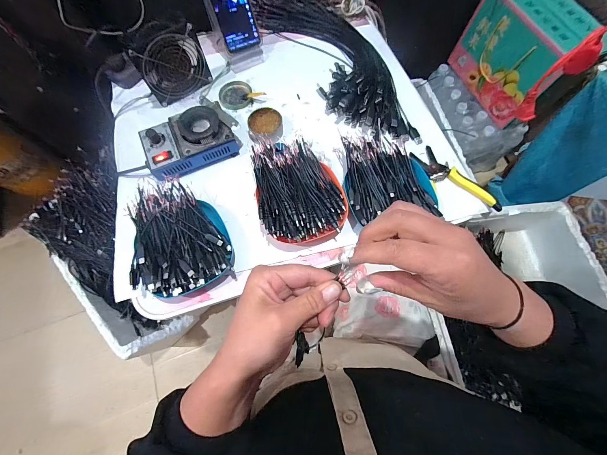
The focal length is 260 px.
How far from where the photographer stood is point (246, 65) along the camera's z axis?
1.823 ft

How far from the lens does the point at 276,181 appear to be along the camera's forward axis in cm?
40.9

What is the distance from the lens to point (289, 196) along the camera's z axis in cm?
40.2

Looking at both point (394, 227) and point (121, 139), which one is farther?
point (121, 139)

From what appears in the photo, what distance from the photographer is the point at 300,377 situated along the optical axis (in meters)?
0.332

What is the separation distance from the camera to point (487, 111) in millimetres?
842

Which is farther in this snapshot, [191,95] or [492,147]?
[492,147]

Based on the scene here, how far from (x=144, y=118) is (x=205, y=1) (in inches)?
9.82

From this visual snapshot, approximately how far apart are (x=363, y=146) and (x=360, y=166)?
0.038m

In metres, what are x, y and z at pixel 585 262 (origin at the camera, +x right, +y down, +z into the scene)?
(0.686, 0.085, 0.633)

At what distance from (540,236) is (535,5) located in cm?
60.5

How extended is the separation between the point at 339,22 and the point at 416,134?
12.87 inches

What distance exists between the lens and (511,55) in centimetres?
71.7

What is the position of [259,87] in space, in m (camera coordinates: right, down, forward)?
(-0.091, -0.288, 0.536)

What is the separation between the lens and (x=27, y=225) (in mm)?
719

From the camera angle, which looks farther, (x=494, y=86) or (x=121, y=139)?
(x=494, y=86)

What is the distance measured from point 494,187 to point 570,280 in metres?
0.314

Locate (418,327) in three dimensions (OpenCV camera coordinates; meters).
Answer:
(0.194, 0.169, 0.440)

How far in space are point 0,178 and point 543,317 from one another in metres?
1.439

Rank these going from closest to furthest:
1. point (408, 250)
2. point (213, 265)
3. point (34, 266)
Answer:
point (408, 250) < point (213, 265) < point (34, 266)

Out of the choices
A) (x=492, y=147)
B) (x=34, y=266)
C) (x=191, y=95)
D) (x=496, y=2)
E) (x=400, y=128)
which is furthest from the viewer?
(x=34, y=266)

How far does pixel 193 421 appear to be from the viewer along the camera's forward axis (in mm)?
221

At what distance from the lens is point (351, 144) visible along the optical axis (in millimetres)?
435
